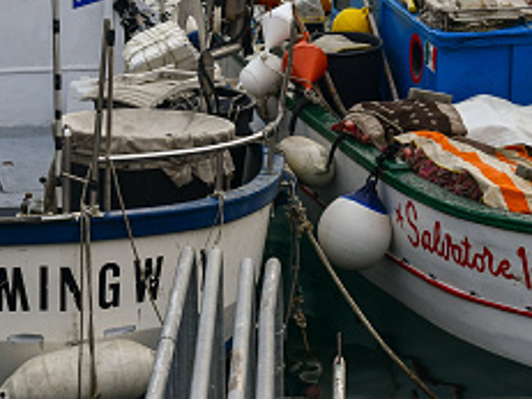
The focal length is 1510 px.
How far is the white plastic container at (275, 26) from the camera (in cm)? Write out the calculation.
Opposite edges: (277, 6), (277, 47)
Physical span ≈ 31.4 cm
Apparent span = 47 - 6 = 41 px
Distance = focal length · physical span / apparent span = 1510 · 31.4 / 41 = 1156.4 cm
